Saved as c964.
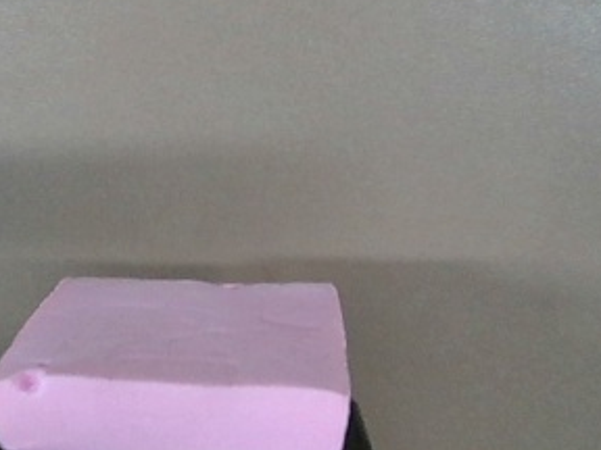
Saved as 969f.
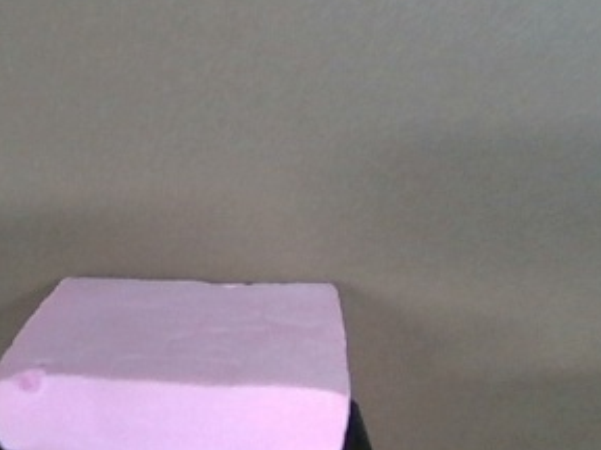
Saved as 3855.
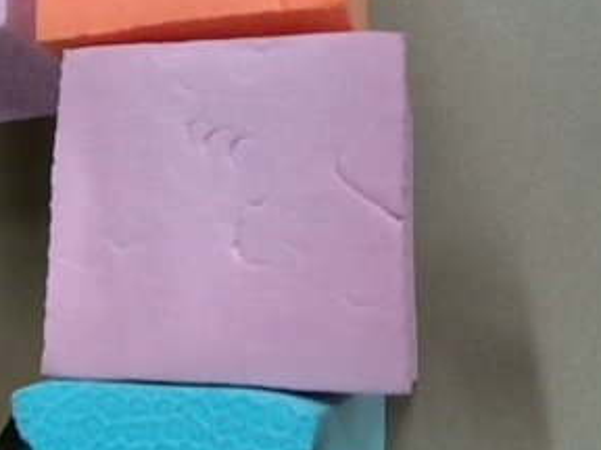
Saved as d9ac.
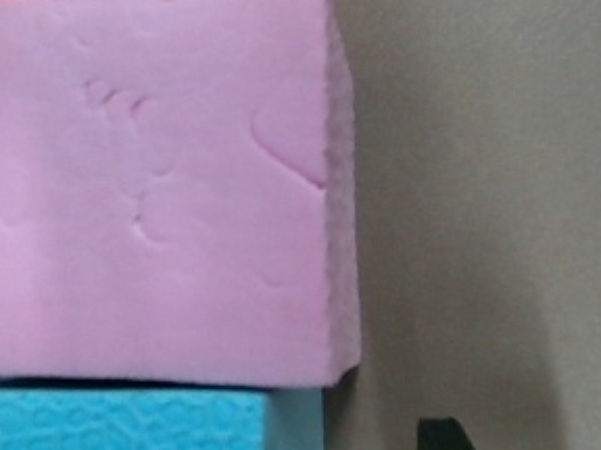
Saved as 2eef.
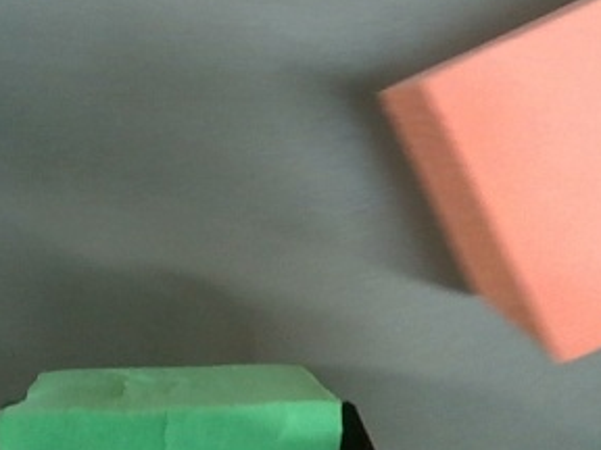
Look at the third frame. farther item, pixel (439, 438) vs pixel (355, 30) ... pixel (439, 438)
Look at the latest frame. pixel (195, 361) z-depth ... 22 centimeters
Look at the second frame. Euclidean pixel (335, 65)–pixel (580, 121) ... 6 centimeters
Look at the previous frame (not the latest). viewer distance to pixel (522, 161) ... 17 centimeters
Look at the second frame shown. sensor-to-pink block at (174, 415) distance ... 13 centimeters
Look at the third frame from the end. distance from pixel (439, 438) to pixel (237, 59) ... 10 centimeters
